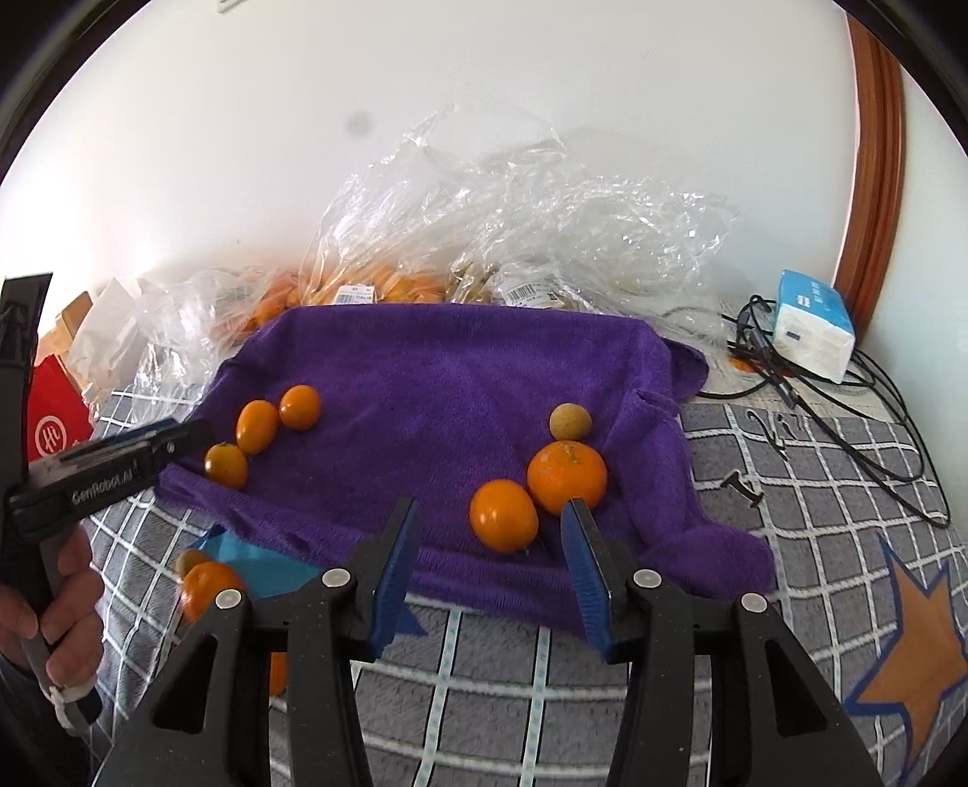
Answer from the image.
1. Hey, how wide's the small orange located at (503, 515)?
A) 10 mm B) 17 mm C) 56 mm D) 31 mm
D) 31 mm
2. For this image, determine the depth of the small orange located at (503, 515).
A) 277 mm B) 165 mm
B) 165 mm
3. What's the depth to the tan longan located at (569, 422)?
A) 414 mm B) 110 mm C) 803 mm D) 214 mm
D) 214 mm
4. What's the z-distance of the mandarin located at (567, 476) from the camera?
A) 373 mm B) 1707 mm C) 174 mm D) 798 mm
C) 174 mm
